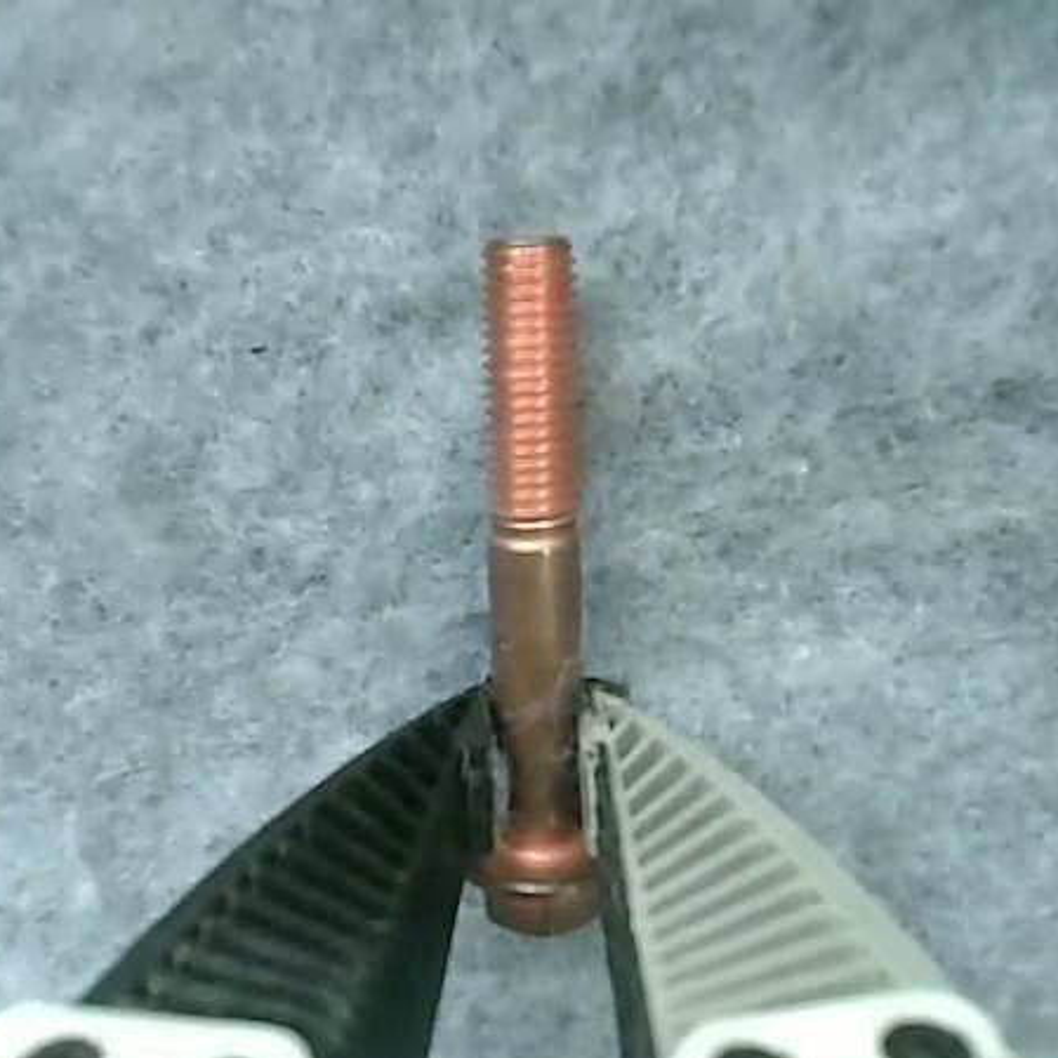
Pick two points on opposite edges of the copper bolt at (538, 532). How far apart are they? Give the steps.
Actual size ≈ 7.5 cm
Endpoints: (538, 239), (538, 934)
Size in pixels = 934 - 239 = 695 px
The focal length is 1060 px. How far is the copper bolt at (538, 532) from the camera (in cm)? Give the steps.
Distance = focal length * actual size / size in pixels = 1060 * 7.5 / 695 = 11.4 cm
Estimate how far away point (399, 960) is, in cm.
9.2
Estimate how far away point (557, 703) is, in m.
0.117
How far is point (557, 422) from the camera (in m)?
0.109
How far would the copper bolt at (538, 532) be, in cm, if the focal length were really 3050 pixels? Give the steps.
Distance = focal length * actual size / size in pixels = 3050 * 7.5 / 695 = 32.9 cm
